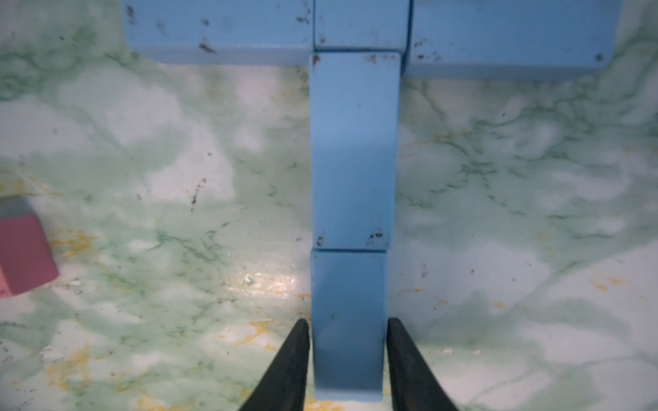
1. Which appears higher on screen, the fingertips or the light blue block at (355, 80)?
The light blue block at (355, 80).
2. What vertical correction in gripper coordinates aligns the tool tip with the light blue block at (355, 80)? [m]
Up 0.087 meters.
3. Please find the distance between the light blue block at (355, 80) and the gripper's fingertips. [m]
0.089 meters.
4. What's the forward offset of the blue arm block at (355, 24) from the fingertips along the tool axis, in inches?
1.0 inches.
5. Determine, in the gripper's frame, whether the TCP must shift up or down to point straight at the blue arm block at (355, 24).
Up.
